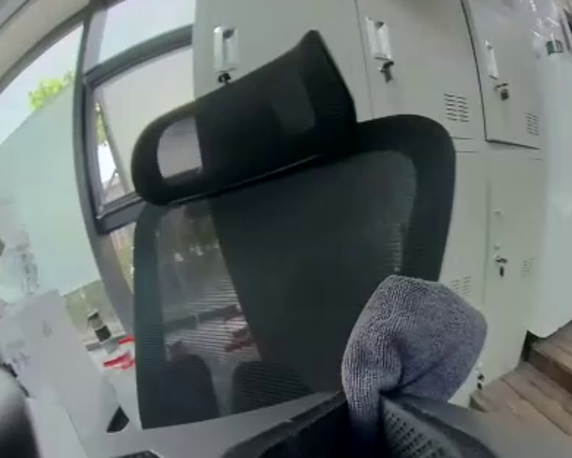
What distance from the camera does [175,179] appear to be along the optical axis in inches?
13.82

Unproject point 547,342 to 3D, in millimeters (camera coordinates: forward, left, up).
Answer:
(414, -1056, -425)

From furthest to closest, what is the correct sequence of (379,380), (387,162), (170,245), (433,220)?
(170,245)
(387,162)
(433,220)
(379,380)

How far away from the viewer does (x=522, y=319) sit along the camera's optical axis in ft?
1.459

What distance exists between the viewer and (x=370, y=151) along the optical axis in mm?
221

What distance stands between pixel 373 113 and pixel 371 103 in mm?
22

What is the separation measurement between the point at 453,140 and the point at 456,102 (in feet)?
0.318

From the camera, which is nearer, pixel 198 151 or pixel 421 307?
pixel 421 307

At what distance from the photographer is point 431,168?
0.182m

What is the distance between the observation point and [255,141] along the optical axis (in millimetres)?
274

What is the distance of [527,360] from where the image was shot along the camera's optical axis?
45.6 cm

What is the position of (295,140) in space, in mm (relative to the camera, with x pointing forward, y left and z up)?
(248, -7, 96)

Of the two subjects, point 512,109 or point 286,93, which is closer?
point 286,93

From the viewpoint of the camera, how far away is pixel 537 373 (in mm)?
384

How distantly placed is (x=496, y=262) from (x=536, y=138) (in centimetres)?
40.9

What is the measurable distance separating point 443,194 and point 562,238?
737 mm

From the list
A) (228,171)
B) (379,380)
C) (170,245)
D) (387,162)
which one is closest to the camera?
(379,380)

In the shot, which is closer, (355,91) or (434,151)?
(434,151)

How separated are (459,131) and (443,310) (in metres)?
0.524

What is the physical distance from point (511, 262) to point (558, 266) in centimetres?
23.9

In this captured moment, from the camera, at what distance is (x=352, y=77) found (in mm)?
406

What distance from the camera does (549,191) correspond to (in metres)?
0.400

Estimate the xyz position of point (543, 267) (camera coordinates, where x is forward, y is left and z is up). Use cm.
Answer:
(41.8, -84.7, -7.9)
